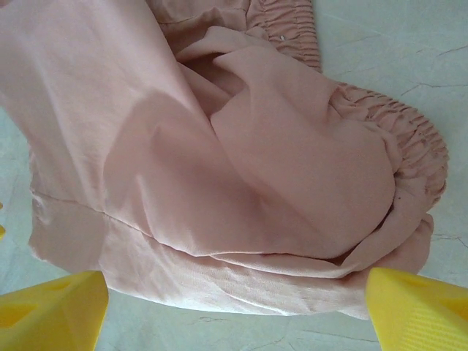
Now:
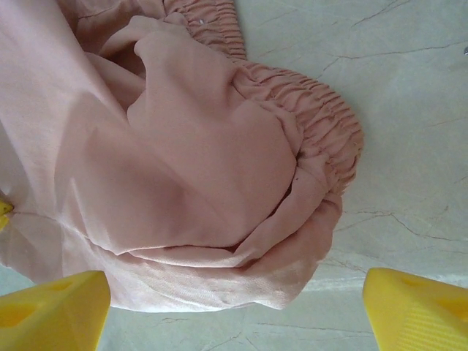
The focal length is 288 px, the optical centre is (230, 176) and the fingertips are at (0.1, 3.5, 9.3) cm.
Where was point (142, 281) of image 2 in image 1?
[214, 284]
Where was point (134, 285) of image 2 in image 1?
[199, 286]
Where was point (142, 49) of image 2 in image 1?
[237, 61]
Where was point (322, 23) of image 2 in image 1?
[405, 50]
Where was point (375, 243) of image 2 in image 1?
[437, 265]
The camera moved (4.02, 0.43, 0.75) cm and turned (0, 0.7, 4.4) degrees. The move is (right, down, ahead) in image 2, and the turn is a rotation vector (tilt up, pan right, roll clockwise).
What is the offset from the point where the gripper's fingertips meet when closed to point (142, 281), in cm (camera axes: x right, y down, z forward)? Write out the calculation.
Match in image 1: (214, 284)
Lens distortion: small
Corrected for the turn = (214, 284) rotated by (0, -0.7, -4.4) degrees = (219, 285)
Shift in x = 219 - 142 = 77 px
Pixels from centre = 219 - 230 = -11 px
Depth = (focal length · move right - pixels from centre · move ahead) / shift = (288 · 4.02 - (-11) · 0.75) / 77 = (1157.76 - (-8.25)) / 77 = 1166.01 / 77 = 15.1 cm
Right of the camera = (x - centre x) · depth / focal length = (142 - 230) · 15.1 / 288 = -4.6 cm
Down from the camera = (y - centre y) · depth / focal length = (281 - 176) · 15.1 / 288 = 5.5 cm
From the fingertips = (right, down, depth) - fingertips = (-4.6, 5.5, 15.1) - (0.1, 3.5, 9.3) = (-4.7, 2.0, 5.8) cm
Between the fingers? no
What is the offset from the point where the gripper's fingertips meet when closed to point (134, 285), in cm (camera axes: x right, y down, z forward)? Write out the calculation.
Match in image 1: (199, 286)
Lens distortion: small
Corrected for the turn = (199, 286) rotated by (0, -0.7, -4.4) degrees = (204, 288)
Shift in x = 204 - 134 = 70 px
Pixels from centre = 204 - 230 = -26 px
Depth = (focal length · move right - pixels from centre · move ahead) / shift = (288 · 4.02 - (-26) · 0.75) / 70 = (1157.76 - (-19.5)) / 70 = 1177.26 / 70 = 16.8 cm
Right of the camera = (x - centre x) · depth / focal length = (134 - 230) · 16.8 / 288 = -5.6 cm
Down from the camera = (y - centre y) · depth / focal length = (285 - 176) · 16.8 / 288 = 6.4 cm
From the fingertips = (right, down, depth) - fingertips = (-5.6, 6.4, 16.8) - (0.1, 3.5, 9.3) = (-5.7, 2.9, 7.5) cm
Between the fingers? no
